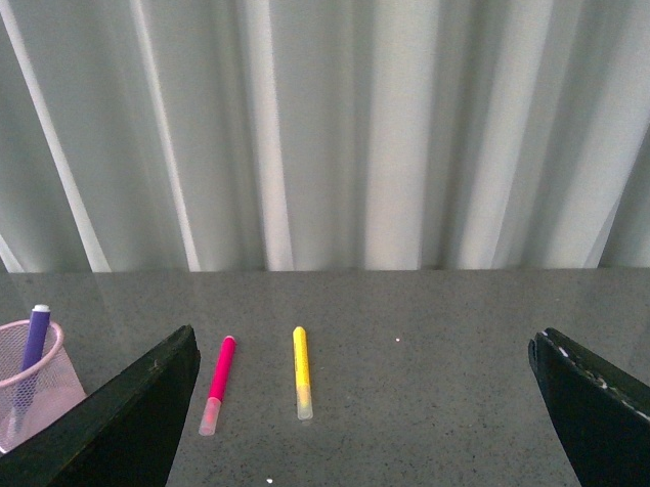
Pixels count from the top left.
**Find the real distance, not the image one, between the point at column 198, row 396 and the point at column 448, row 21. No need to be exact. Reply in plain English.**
Between the point at column 198, row 396 and the point at column 448, row 21, the distance is 21 inches.

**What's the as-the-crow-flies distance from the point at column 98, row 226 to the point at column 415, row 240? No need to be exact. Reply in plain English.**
Measured point to point, the point at column 98, row 226 and the point at column 415, row 240 are 20 inches apart.

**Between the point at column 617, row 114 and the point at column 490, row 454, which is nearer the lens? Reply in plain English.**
Of the two, the point at column 490, row 454 and the point at column 617, row 114, the one nearest the camera is the point at column 490, row 454.

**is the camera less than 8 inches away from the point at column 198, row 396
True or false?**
False

